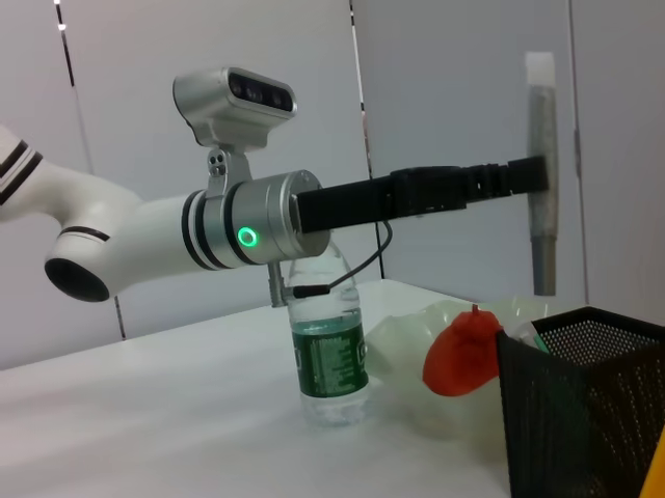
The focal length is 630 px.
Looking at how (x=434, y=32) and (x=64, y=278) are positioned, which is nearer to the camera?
(x=64, y=278)

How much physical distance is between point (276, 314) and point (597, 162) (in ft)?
1.545

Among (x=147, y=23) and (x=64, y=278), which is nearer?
(x=64, y=278)

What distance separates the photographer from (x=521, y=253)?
0.736 meters

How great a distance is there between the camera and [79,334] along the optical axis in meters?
0.857

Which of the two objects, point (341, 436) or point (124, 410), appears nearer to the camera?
point (341, 436)

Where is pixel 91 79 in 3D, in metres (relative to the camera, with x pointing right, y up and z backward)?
(-0.322, 0.223, -0.826)

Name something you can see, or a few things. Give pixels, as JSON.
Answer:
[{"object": "art knife", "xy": [543, 219]}]

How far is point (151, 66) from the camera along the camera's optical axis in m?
0.852

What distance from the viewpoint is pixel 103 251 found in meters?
0.453

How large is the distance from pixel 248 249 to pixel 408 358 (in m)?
0.228

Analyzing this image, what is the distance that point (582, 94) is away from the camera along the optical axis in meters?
0.617

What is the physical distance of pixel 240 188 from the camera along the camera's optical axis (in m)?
0.419

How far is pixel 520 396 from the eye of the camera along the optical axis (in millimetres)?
359

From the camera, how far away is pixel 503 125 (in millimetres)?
719

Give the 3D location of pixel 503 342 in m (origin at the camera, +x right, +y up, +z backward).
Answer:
(0.094, -0.053, -0.362)

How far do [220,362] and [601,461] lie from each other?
479 mm

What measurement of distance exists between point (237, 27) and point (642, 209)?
0.589 meters
